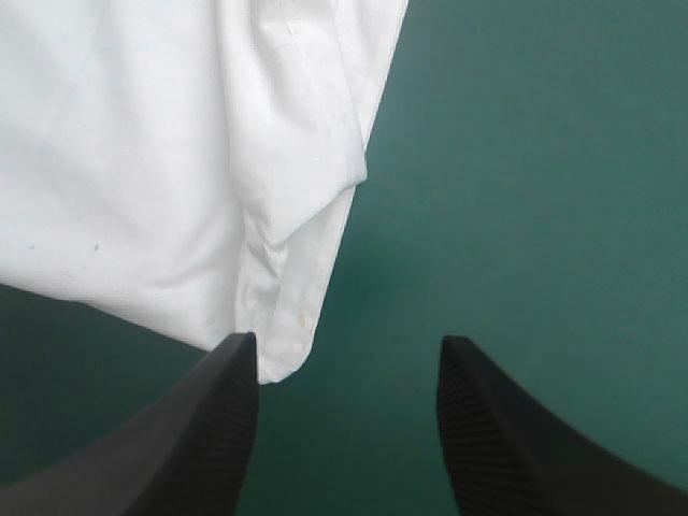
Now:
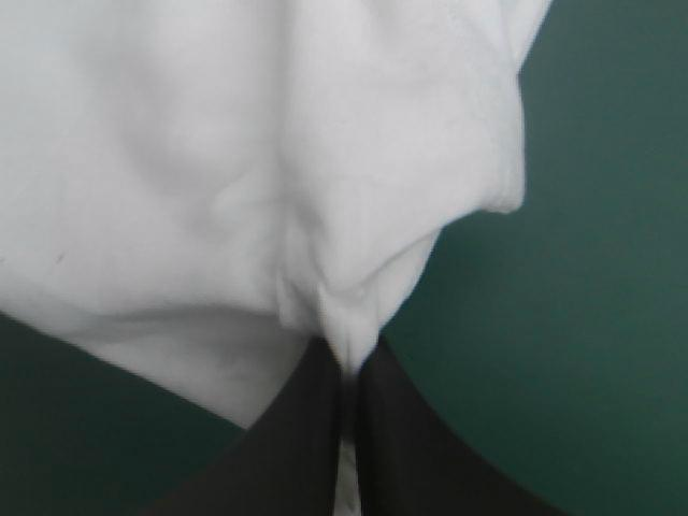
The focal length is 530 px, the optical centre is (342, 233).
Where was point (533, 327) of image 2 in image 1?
[420, 293]
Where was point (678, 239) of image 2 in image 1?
[520, 211]
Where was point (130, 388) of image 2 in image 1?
[64, 388]
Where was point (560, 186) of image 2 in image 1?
[428, 176]
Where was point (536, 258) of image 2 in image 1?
[416, 235]
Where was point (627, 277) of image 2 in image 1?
[486, 245]
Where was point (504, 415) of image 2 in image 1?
[404, 372]
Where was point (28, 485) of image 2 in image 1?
out of view
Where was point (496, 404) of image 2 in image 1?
[396, 363]
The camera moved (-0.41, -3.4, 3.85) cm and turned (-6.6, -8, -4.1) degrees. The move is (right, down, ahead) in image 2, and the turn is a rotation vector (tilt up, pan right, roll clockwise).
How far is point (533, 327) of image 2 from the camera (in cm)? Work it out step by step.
Match in image 1: (420, 293)
Lens distortion: small
With the camera's turn undone = (420, 293) rotated by (6.6, 8, 4.1) degrees = (494, 241)
Disparity in y = 241 - 327 = -86 px
Pixels from centre = 241 - 233 = 8 px
Depth = (focal length * move down - pixels from centre * move ahead) / disparity = (530 * (-3.4) - 8 * 3.85) / (-86) = (-1802 - 30.8) / (-86) = -1832.8 / (-86) = 21.3 cm
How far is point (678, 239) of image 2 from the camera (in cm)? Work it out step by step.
Match in image 1: (520, 211)
Lens distortion: small
With the camera's turn undone = (520, 211) rotated by (6.6, 8, 4.1) degrees = (613, 163)
Disparity in y = 163 - 239 = -76 px
Pixels from centre = 163 - 233 = -70 px
Depth = (focal length * move down - pixels from centre * move ahead) / disparity = (530 * (-3.4) - (-70) * 3.85) / (-76) = (-1802 - (-269.5)) / (-76) = -1532.5 / (-76) = 20.2 cm
